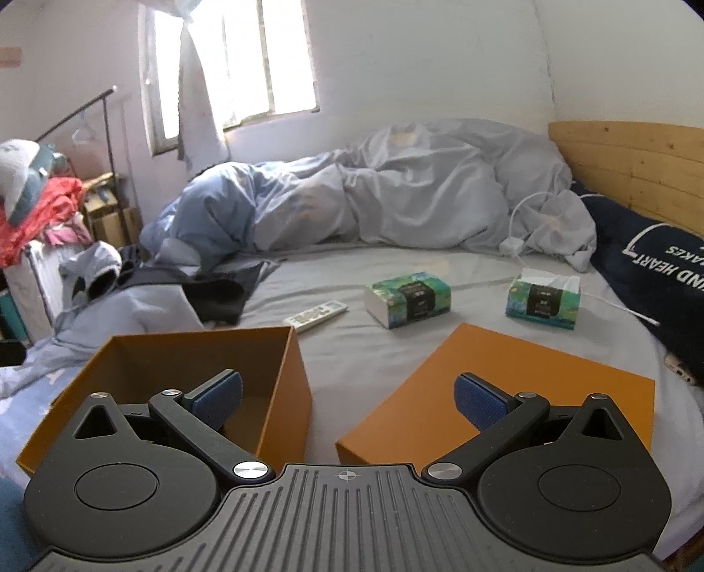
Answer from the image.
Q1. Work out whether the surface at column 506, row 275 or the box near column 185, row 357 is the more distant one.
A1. the surface at column 506, row 275

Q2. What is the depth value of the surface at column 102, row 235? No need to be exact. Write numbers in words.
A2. one hundred twenty-three centimetres

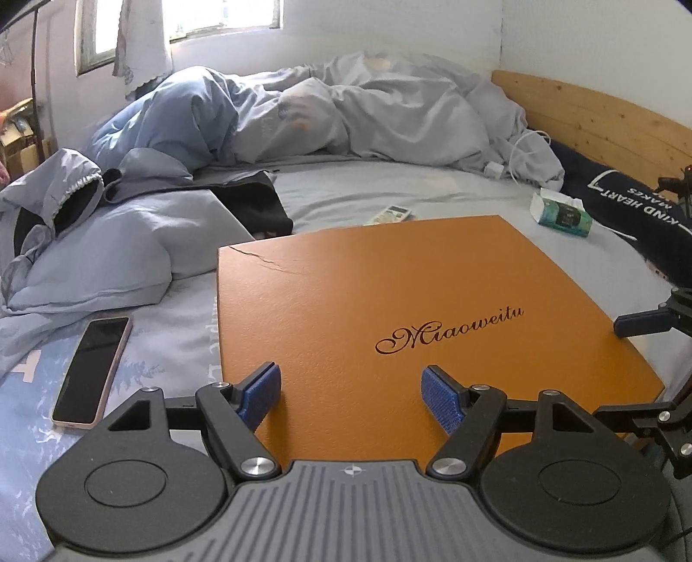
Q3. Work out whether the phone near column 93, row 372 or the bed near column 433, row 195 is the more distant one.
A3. the bed

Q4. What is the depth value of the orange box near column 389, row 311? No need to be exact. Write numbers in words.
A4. nineteen centimetres

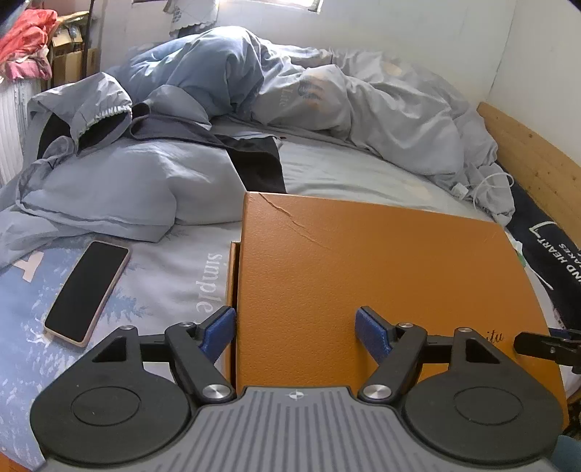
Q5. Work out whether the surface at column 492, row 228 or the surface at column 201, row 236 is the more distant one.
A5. the surface at column 201, row 236

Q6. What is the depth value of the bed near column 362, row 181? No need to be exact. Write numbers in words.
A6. sixty-five centimetres

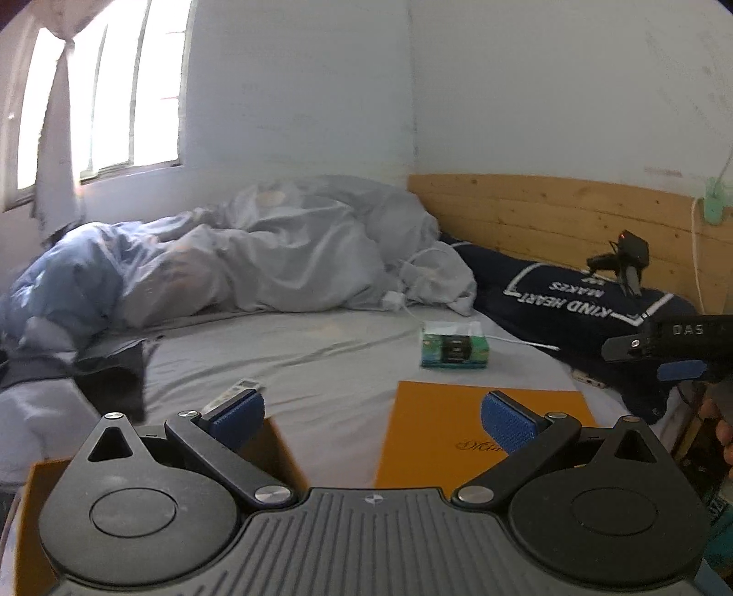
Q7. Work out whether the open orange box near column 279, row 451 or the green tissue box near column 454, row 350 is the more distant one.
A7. the green tissue box

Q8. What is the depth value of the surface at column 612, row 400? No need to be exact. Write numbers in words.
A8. forty-eight centimetres

